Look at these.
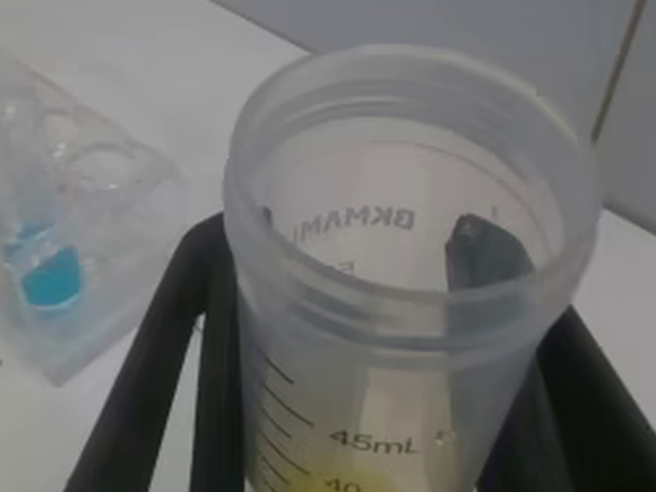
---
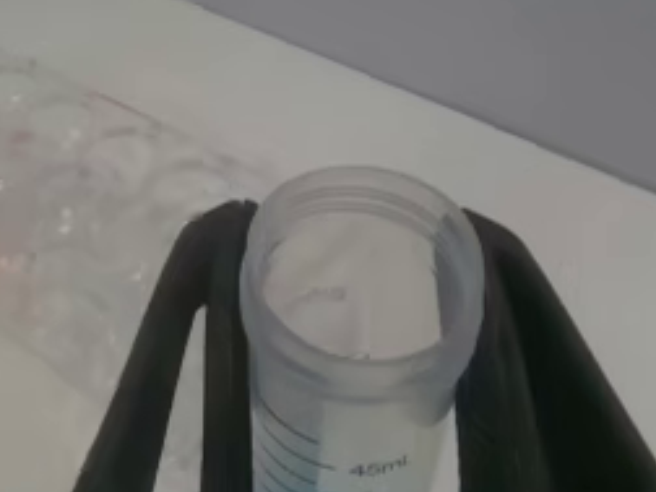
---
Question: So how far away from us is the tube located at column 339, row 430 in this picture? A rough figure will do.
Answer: 10 cm.

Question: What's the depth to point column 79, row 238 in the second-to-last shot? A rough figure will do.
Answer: 41 cm.

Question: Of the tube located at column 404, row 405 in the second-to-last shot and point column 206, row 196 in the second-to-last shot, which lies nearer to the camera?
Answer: The tube located at column 404, row 405 in the second-to-last shot.

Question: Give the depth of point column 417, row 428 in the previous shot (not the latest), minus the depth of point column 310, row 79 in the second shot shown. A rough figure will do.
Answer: -41 cm.

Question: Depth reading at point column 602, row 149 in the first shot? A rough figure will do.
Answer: 43 cm.

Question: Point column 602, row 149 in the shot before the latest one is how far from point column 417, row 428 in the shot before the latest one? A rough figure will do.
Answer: 37 cm.

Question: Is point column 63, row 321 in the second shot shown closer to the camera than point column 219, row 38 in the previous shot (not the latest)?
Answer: Yes.

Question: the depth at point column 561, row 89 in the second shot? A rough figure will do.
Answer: 43 cm.

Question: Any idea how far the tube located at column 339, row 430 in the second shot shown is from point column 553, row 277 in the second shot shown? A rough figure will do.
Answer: 30 cm.

